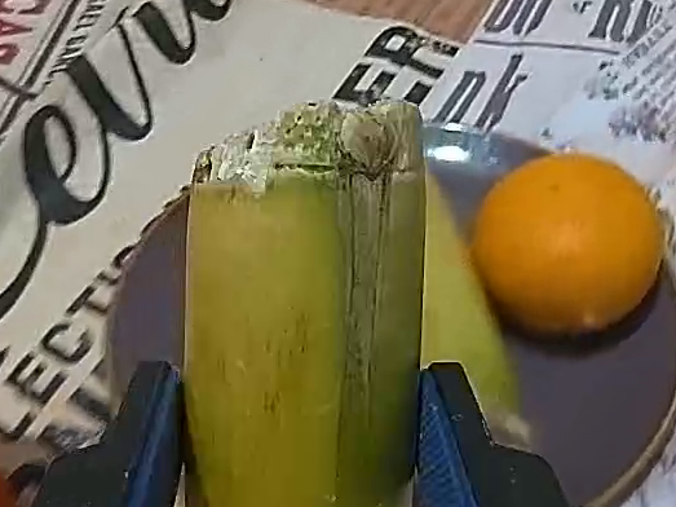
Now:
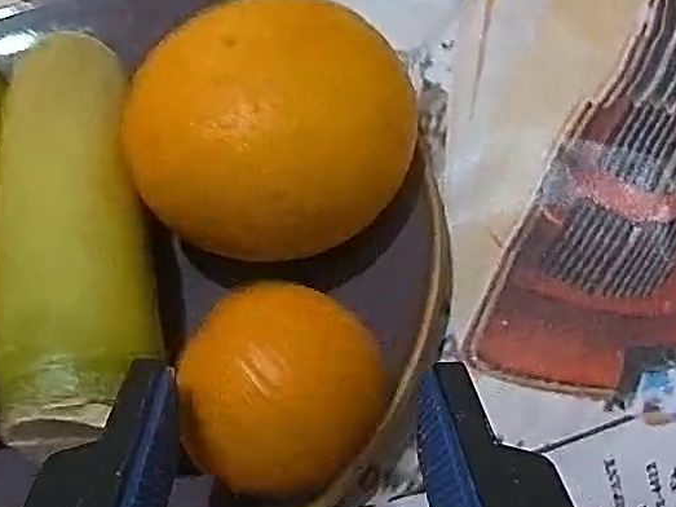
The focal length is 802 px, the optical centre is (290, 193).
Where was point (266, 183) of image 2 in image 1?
[594, 271]
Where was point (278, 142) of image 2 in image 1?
[602, 246]
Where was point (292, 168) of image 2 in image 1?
[610, 262]
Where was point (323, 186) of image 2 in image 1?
[626, 275]
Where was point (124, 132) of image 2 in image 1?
[485, 233]
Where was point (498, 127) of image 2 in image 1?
out of view
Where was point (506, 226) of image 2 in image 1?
out of view
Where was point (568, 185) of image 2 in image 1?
out of view
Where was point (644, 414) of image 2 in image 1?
out of view
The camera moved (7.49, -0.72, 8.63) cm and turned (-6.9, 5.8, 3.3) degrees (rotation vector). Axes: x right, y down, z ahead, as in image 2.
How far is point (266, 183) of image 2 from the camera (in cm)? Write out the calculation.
In image 1: (594, 271)
Lens distortion: too large to triangulate
Estimated depth ≈ 15.6 cm
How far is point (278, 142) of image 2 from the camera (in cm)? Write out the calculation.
In image 1: (602, 246)
Lens distortion: too large to triangulate
Estimated depth ≈ 15.6 cm
